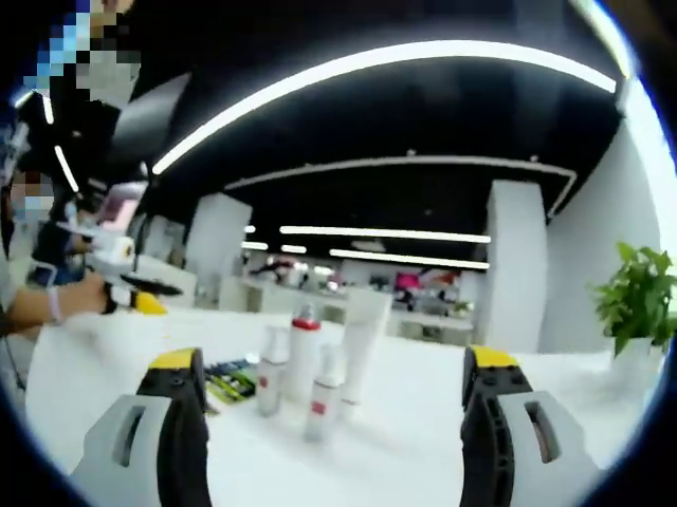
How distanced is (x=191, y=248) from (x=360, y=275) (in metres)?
3.64

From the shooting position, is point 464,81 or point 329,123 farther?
point 329,123

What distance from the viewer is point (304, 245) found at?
5.43 m

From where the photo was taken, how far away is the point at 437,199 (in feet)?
11.15

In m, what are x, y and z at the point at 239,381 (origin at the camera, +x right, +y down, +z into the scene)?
(-0.152, 0.202, 0.290)

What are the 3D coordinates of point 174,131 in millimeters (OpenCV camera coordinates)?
(-2570, -1953, 2476)

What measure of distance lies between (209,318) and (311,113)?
2.61 m

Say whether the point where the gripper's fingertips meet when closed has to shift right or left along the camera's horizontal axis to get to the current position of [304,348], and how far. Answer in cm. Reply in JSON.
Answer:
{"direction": "left", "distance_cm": 5.6}

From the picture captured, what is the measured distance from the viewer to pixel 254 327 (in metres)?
0.69

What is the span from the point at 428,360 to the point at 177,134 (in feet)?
13.59

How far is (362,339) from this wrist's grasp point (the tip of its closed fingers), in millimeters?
155

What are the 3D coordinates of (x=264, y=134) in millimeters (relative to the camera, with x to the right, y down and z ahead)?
(-1046, -1768, 2868)

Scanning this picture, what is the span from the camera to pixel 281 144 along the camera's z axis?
304.0 centimetres

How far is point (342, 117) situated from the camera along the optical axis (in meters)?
2.37

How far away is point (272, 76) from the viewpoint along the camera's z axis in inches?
67.32

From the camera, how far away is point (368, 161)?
2.85 meters

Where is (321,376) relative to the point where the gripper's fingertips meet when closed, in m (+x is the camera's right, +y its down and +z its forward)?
(-0.026, 0.070, 0.078)

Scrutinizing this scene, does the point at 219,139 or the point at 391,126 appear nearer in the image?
the point at 391,126

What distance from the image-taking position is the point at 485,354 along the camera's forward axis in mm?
78

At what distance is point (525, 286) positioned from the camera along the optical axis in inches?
74.12

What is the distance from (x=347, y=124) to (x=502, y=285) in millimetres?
2695

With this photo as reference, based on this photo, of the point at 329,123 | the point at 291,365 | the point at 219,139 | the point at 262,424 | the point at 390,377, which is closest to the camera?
the point at 262,424

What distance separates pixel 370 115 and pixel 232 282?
10.654 ft

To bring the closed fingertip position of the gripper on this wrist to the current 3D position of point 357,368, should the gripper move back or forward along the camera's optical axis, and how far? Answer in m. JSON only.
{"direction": "forward", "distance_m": 0.136}

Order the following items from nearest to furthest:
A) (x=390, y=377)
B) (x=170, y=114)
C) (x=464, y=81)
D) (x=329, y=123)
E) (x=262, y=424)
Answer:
(x=262, y=424), (x=390, y=377), (x=170, y=114), (x=464, y=81), (x=329, y=123)

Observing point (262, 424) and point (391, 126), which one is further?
point (391, 126)

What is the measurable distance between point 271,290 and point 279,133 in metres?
2.30
